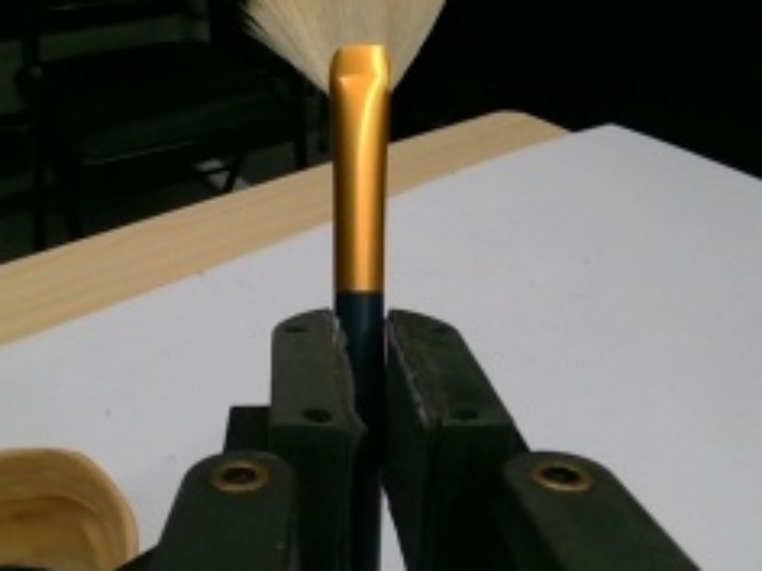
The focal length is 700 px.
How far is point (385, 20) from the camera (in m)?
0.097
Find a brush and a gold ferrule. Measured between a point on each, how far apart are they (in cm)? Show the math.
Brush: pixel (350, 30), depth ~ 9.7 cm
Gold ferrule: pixel (356, 88), depth ~ 9.2 cm
Offset across the image ~ 1.0 cm
Depth offset = 9.7 - 9.2 = 0.5 cm
Total distance = sqrt(offset across the image**2 + depth offset**2) = sqrt(1.0**2 + 0.5**2) = 1.1 cm
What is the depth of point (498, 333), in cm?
35.5
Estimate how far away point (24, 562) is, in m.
0.212
